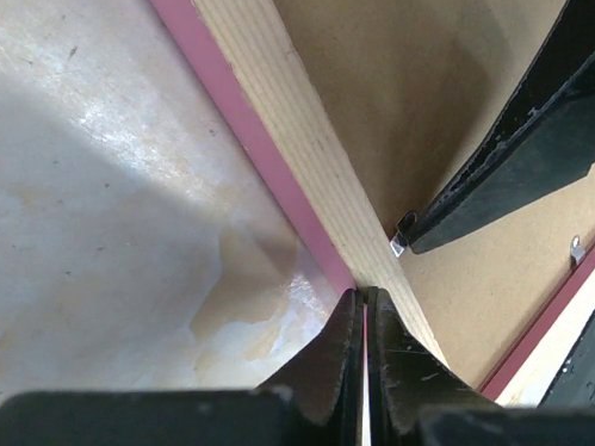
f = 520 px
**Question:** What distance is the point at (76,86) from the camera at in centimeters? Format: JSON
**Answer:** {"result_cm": 10.8}

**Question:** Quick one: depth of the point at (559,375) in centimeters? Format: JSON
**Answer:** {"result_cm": 30.4}

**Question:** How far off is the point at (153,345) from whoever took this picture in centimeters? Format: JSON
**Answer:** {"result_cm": 13.5}

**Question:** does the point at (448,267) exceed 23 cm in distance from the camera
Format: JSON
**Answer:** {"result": false}

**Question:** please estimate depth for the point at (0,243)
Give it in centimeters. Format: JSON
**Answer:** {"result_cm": 10.9}

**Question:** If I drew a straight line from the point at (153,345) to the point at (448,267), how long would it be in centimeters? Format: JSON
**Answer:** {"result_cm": 10.5}

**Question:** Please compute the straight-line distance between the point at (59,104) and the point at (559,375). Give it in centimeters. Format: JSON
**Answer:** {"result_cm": 31.3}

